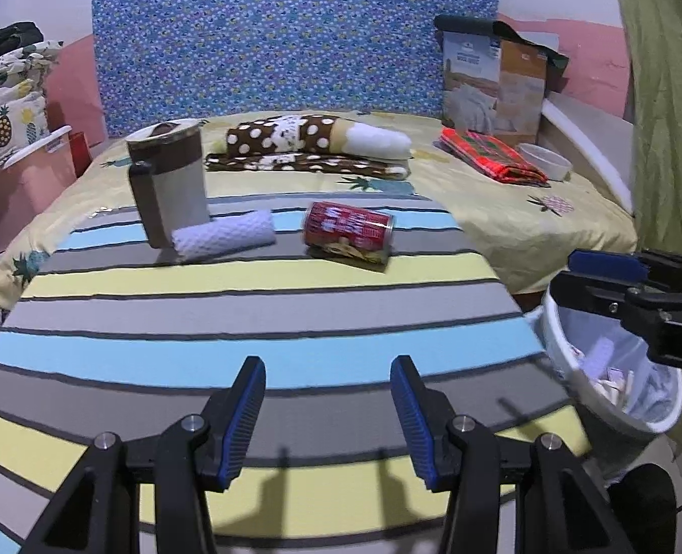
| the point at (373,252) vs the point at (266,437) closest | the point at (266,437) |
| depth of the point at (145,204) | 10 in |
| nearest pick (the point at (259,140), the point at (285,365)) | the point at (285,365) |
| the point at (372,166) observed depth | 28 in |
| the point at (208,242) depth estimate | 12 in |
